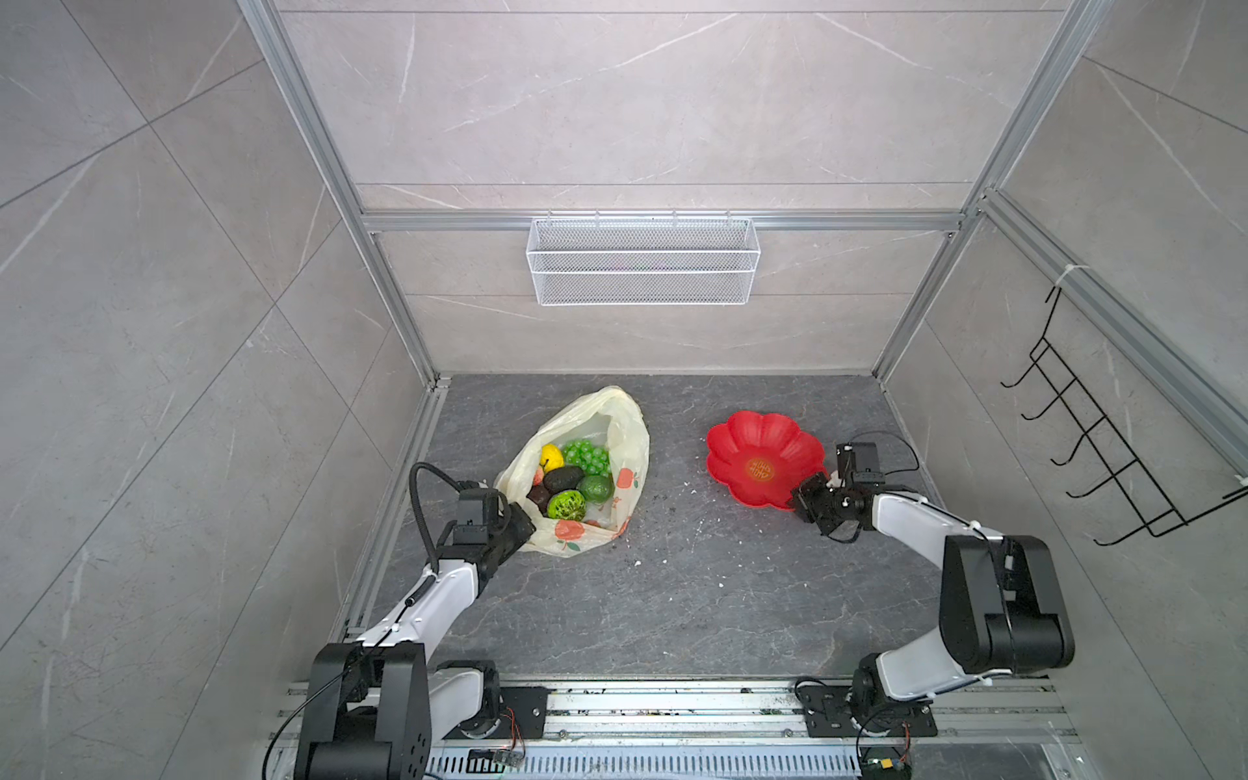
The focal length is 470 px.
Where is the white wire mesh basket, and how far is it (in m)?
(579, 260), 0.918 m
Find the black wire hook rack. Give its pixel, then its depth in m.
(1085, 417), 0.724 m
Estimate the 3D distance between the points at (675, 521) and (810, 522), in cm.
26.1
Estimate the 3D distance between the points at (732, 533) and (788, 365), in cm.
51.7
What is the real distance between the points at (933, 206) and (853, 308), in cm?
25.2
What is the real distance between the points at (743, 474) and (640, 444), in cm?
23.9
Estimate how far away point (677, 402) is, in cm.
118.1
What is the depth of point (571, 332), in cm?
116.5
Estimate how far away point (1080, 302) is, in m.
0.69
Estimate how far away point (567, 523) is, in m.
0.91
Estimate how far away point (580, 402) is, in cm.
95.6
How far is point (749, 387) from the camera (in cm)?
121.2
